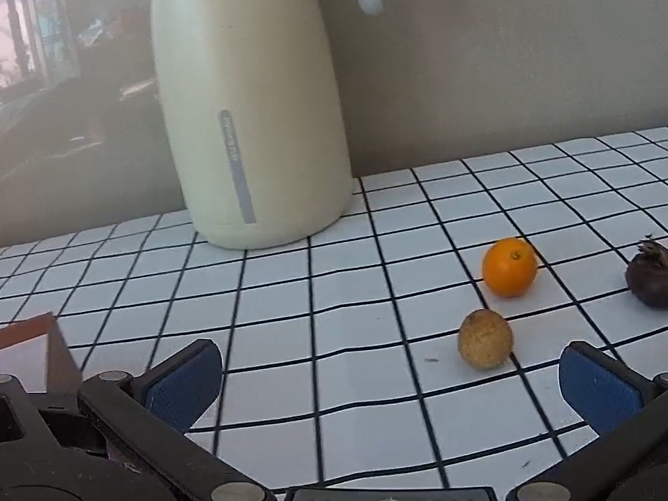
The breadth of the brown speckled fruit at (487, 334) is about 2.5 cm.
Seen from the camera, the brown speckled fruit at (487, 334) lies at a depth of 22.8 cm.
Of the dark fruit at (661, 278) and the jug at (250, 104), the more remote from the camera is the jug.
